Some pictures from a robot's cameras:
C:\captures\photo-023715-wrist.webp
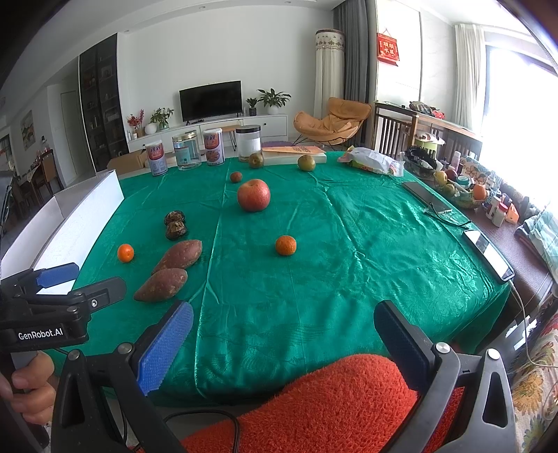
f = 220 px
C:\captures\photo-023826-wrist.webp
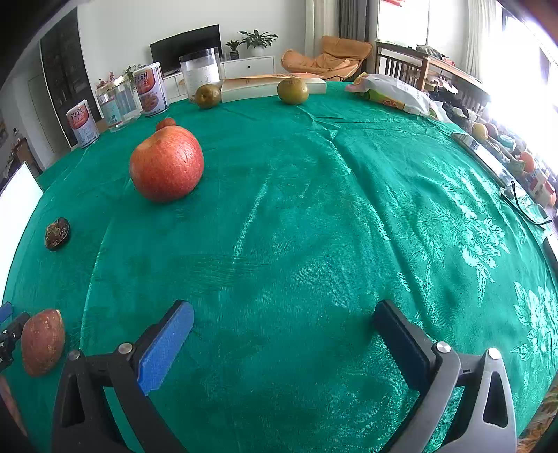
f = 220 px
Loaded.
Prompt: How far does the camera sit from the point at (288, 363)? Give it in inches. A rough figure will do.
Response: 4 inches.

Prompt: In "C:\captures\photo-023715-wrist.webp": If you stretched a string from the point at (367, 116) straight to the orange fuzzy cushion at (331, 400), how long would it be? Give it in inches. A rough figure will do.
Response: 100 inches.

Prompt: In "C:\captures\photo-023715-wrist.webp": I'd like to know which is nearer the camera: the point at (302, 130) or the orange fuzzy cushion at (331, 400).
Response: The orange fuzzy cushion at (331, 400).

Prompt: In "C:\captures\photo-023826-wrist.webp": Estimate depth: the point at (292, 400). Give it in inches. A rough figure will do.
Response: 3 inches.

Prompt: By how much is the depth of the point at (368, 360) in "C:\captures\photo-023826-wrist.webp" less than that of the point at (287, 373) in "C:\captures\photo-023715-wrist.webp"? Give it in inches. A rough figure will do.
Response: 4 inches.

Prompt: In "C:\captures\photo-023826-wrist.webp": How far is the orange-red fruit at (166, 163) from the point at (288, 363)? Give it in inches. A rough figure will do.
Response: 6 inches.

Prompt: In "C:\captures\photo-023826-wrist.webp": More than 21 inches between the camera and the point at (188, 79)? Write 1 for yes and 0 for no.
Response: 0

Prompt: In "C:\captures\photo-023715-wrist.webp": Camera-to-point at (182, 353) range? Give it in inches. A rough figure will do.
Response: 8 inches.

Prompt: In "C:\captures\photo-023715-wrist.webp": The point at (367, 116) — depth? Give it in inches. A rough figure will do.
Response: 78 inches.

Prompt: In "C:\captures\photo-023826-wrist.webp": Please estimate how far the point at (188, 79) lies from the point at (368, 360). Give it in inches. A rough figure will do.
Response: 20 inches.

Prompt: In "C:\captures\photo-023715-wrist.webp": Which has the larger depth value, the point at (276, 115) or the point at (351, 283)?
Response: The point at (276, 115).

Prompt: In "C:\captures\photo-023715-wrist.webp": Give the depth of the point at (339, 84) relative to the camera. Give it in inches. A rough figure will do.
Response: 88 inches.

